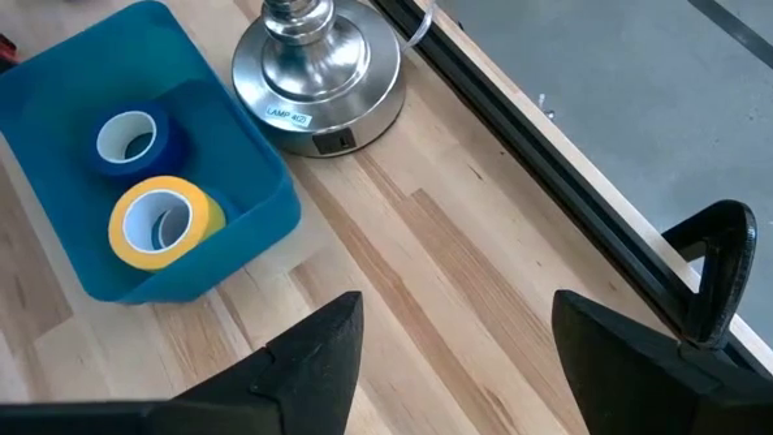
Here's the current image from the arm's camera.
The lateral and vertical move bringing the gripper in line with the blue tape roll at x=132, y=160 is 21.9 cm to the left and 0.2 cm up.
